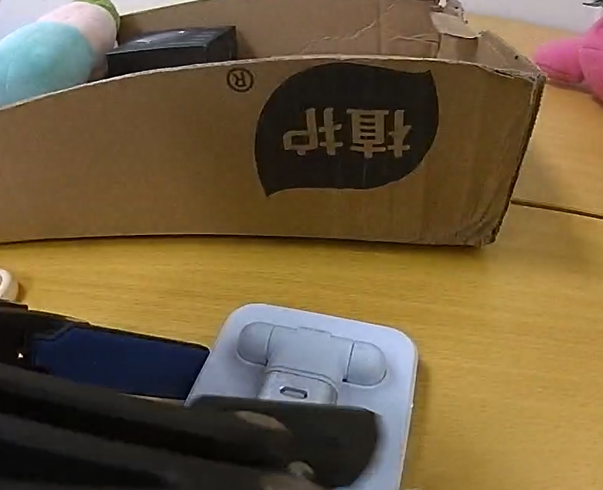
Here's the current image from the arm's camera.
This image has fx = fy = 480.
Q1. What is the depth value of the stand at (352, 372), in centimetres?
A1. 12.9cm

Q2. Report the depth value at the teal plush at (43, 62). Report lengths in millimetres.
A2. 351mm

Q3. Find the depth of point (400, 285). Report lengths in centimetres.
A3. 18.9cm

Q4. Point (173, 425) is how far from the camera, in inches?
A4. 2.3in

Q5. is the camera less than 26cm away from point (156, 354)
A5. Yes

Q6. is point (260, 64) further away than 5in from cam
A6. Yes

